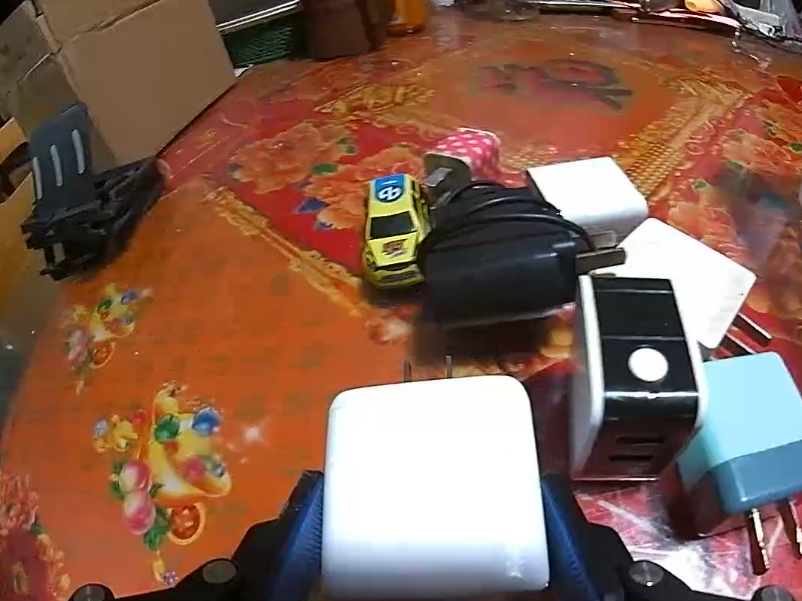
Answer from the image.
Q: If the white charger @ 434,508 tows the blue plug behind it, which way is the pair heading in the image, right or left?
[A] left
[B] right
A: A
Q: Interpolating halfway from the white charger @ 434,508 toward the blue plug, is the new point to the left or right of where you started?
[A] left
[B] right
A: B
